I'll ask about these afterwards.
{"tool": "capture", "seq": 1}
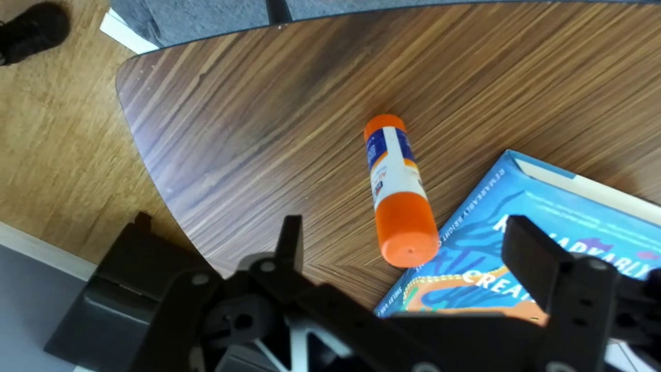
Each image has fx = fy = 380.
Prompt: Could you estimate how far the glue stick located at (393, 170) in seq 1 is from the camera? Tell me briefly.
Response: 19.7 centimeters.

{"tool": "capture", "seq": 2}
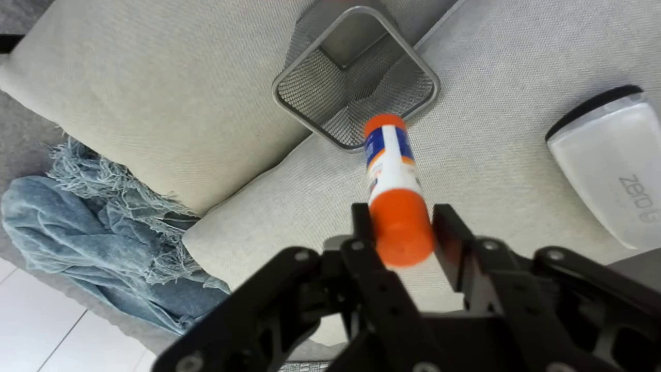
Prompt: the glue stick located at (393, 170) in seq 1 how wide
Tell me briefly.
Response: Approximately 2.6 centimeters.

